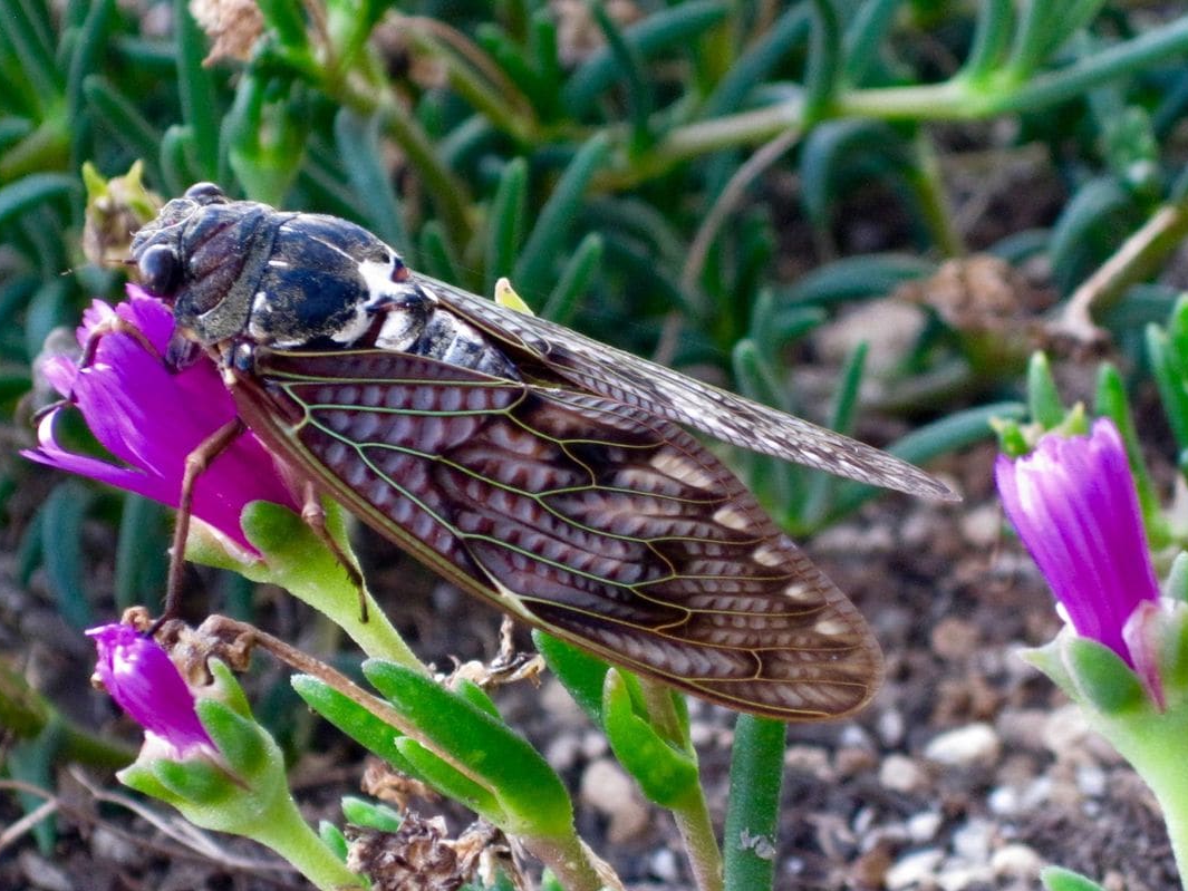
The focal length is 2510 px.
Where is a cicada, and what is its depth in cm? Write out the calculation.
Pixel: (521, 457)
Edge pixels: (139, 230), (876, 665)
Apparent size = sqrt((876 - 139)^2 + (665 - 230)^2) = 856 px
Physical size ≈ 5.7 cm
Distance from the camera = focal length * physical size / apparent size = 2510 * 5.7 / 856 = 16.7 cm
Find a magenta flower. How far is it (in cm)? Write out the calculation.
Pixel: (1087, 536)
Edge pixels: (1046, 437), (1157, 703)
Apparent size = sqrt((1157 - 1046)^2 + (703 - 437)^2) = 288 px
Physical size ≈ 1.7 cm
Distance from the camera = focal length * physical size / apparent size = 2510 * 1.7 / 288 = 14.8 cm
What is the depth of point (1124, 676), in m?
0.155
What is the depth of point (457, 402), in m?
0.172
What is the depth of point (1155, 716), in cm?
15.7
